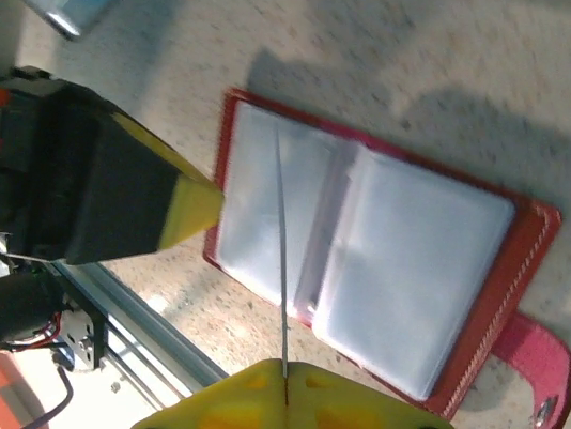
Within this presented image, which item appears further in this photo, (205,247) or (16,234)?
(205,247)

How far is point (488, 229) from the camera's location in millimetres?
146

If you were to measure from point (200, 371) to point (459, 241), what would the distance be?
219 mm

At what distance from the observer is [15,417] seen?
1.981ft

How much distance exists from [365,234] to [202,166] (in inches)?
4.52

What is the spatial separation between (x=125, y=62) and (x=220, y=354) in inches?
7.97

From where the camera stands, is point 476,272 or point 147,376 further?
point 147,376

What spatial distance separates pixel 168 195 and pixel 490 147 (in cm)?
12.2

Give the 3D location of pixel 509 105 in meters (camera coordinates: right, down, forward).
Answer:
(0.076, -0.037, 0.142)

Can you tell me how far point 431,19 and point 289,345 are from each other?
0.17m

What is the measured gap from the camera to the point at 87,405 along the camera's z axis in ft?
1.51

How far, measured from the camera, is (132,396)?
0.38 m

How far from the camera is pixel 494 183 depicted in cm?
15.0

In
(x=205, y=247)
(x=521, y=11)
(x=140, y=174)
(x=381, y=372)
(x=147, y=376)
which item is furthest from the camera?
(x=147, y=376)

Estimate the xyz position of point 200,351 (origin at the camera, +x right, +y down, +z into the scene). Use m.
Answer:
(-0.061, 0.098, 0.294)

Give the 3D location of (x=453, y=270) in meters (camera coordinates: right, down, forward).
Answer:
(0.063, 0.021, 0.156)

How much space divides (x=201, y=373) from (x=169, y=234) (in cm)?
16.4

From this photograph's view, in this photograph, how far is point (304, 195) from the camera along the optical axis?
193mm

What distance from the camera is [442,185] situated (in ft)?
0.50

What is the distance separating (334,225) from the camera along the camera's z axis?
0.615 feet

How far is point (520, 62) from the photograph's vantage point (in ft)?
0.45

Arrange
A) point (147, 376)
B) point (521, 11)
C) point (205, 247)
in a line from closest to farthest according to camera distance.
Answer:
point (521, 11), point (205, 247), point (147, 376)

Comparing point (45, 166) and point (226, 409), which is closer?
point (226, 409)
